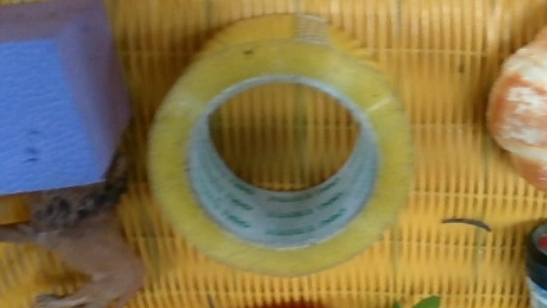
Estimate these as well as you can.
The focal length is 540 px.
From the camera's point of view, which is nearer: the tape at pixel (284, 233) or the purple cube at pixel (16, 96)?
The purple cube.
How wide is the tape at pixel (284, 233), for grasping purposes?
About 11.0 cm.
